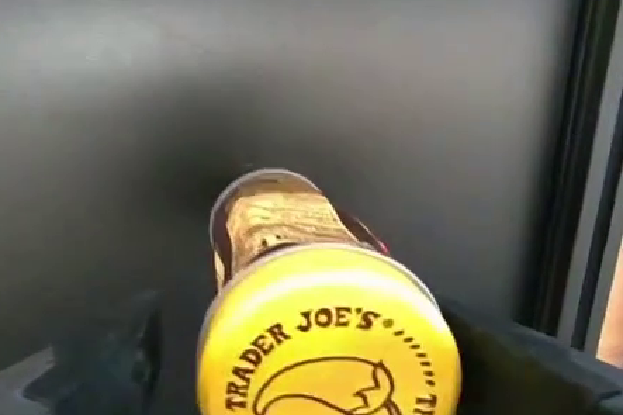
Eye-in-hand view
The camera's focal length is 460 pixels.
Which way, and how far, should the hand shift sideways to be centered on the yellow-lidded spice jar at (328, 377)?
0.1 inches right
